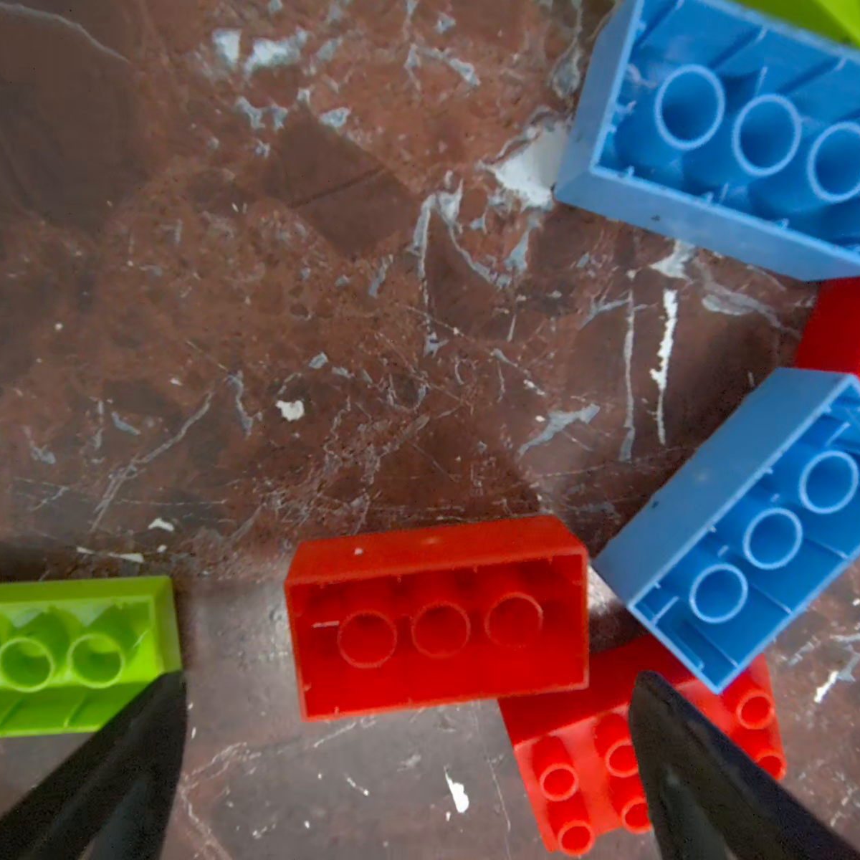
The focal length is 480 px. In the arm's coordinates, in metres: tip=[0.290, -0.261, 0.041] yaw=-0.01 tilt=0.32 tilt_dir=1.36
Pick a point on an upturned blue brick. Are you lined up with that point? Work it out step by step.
Upturned blue brick: pixel (764, 530)
Spot straight below the gripper: (397, 659)
Offset right in the image: about 0.084 m
Offset up in the image: about 0.027 m
Image right, in the arm's axes = (cos(yaw), sin(yaw)) = (cos(-0.01), sin(-0.01)) = (1.000, -0.010)
Image up, in the arm's axes = (-sin(yaw), cos(yaw)) = (0.010, 1.000)
Move = offset right * image right + offset up * image up = 0.084 * (1.000, -0.010) + 0.027 * (0.010, 1.000) = (0.084, 0.026) m
Goal = tip + move = (0.290, -0.261) + (0.084, 0.026) = (0.374, -0.235) m
Length of the move = sqrt(0.084^2 + 0.026^2) = 0.088 m
Lined up (within 0.02 m)? 0.088 >= 0.02, so no
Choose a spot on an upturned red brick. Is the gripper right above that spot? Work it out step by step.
Upturned red brick: pixel (436, 617)
Spot straight below the gripper: (397, 659)
Offset right in the image: about 0.009 m
Offset up in the image: about 0.008 m
Image right, in the arm's axes = (cos(yaw), sin(yaw)) = (cos(-0.01), sin(-0.01)) = (1.000, -0.010)
Image up, in the arm's axes = (-sin(yaw), cos(yaw)) = (0.010, 1.000)
Move = offset right * image right + offset up * image up = 0.009 * (1.000, -0.010) + 0.008 * (0.010, 1.000) = (0.009, 0.008) m
Goal = tip + move = (0.290, -0.261) + (0.009, 0.008) = (0.299, -0.253) m
Length of the move = sqrt(0.009^2 + 0.008^2) = 0.012 m
Lined up (within 0.02 m)? 0.012 < 0.02, so yes
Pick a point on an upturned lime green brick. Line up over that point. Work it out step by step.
Upturned lime green brick: pixel (18, 660)
Spot straight below the gripper: (397, 659)
Offset right in the image: about -0.089 m
Offset up in the image: about -0.003 m
Image right, in the arm's axes = (cos(yaw), sin(yaw)) = (cos(-0.01), sin(-0.01)) = (1.000, -0.010)
Image up, in the arm's axes = (-sin(yaw), cos(yaw)) = (0.010, 1.000)
Move = offset right * image right + offset up * image up = -0.089 * (1.000, -0.010) + (-0.003) * (0.010, 1.000) = (-0.089, -0.002) m
Goal = tip + move = (0.290, -0.261) + (-0.089, -0.002) = (0.201, -0.263) m
Length of the move = sqrt((-0.089)^2 + (-0.002)^2) = 0.089 m
Lined up to begin with (within 0.02 m)? 0.089 >= 0.02, so no
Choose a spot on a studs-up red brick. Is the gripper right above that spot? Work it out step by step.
Studs-up red brick: pixel (578, 775)
Spot straight below the gripper: (397, 659)
Offset right in the image: about 0.044 m
Offset up in the image: about -0.033 m
Image right, in the arm's axes = (cos(yaw), sin(yaw)) = (cos(-0.01), sin(-0.01)) = (1.000, -0.010)
Image up, in the arm's axes = (-sin(yaw), cos(yaw)) = (0.010, 1.000)
Move = offset right * image right + offset up * image up = 0.044 * (1.000, -0.010) + (-0.033) * (0.010, 1.000) = (0.044, -0.033) m
Goal = tip + move = (0.290, -0.261) + (0.044, -0.033) = (0.334, -0.294) m
Length of the move = sqrt(0.044^2 + (-0.033)^2) = 0.055 m
Lined up (within 0.02 m)? 0.055 >= 0.02, so no
